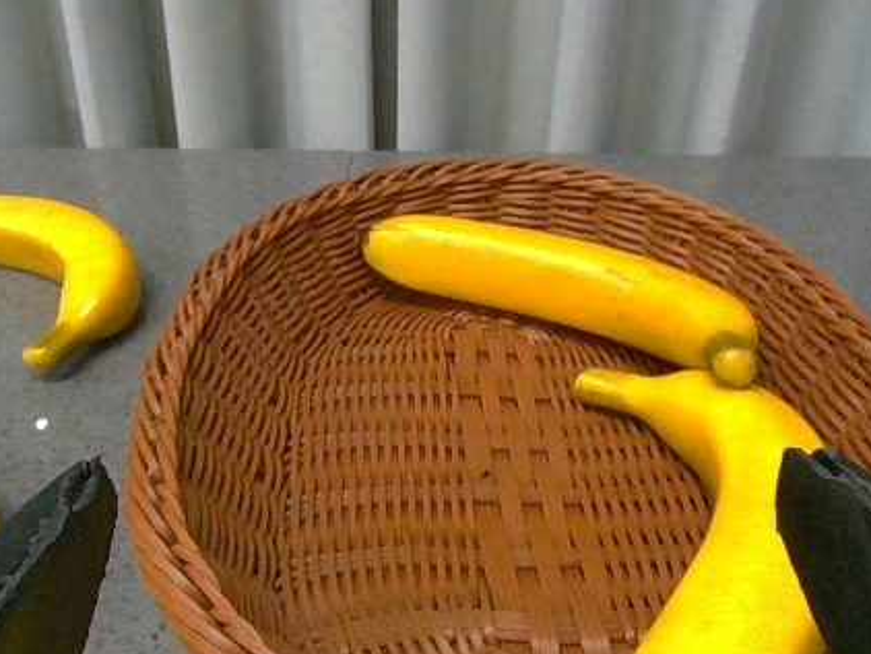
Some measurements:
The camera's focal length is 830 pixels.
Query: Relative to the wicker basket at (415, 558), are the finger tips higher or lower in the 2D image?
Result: higher
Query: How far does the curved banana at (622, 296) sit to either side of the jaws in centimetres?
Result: right: 10.7
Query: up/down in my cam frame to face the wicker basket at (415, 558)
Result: down
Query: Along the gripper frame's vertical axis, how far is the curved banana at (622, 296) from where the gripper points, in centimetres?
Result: down: 11.1
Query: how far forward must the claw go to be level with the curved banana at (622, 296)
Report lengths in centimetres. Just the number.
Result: 23.1
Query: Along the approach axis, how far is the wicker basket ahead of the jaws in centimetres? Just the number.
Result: 12.1
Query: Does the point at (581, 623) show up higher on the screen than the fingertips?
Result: no
